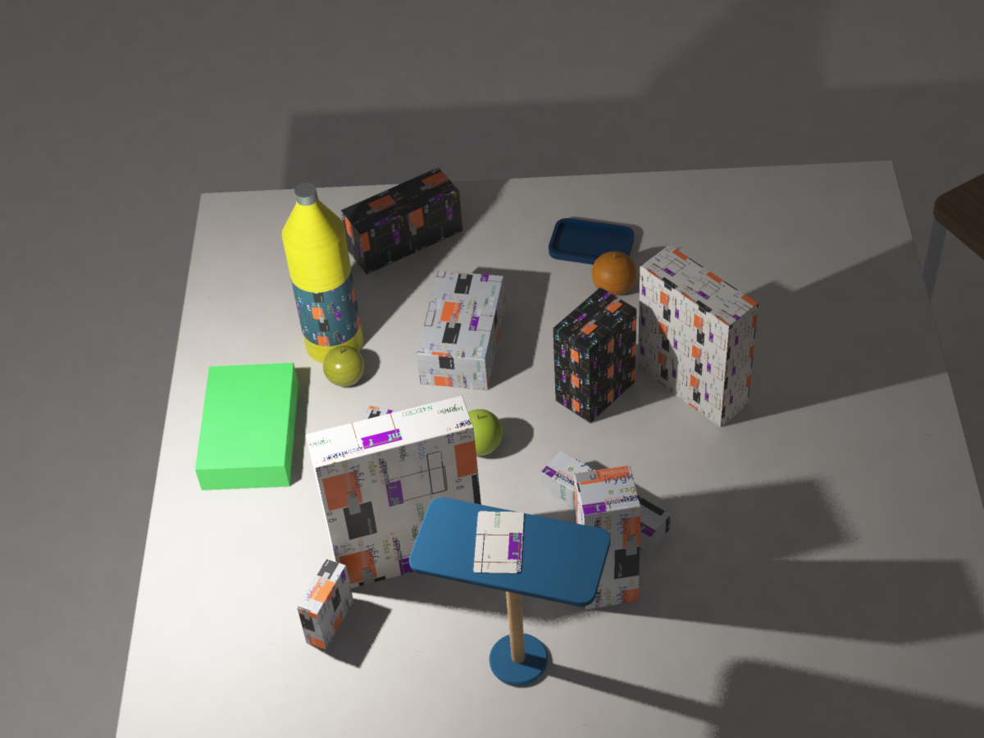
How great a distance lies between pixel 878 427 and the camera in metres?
2.268

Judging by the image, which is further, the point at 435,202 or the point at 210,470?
the point at 435,202

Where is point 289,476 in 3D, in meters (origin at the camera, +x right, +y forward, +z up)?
(-0.284, 2.254, -0.151)

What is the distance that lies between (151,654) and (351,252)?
751 millimetres

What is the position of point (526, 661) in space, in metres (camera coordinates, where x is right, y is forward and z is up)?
(0.043, 2.041, -0.371)

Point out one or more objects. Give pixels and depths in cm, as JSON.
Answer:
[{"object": "box", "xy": [695, 334], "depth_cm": 219.6}]

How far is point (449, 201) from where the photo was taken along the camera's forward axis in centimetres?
251.3

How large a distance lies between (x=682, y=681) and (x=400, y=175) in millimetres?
2076

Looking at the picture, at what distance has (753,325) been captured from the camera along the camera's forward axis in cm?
217.7

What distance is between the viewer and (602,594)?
2.074 meters

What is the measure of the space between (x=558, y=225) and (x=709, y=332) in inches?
18.38

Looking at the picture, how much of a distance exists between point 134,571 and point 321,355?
965 mm

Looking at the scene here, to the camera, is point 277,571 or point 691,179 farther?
point 691,179

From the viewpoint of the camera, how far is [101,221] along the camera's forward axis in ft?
12.484

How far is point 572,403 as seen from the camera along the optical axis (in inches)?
90.59

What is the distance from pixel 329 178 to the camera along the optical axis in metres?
3.863

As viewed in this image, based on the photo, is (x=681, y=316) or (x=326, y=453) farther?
(x=681, y=316)

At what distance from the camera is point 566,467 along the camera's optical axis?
219.8 centimetres
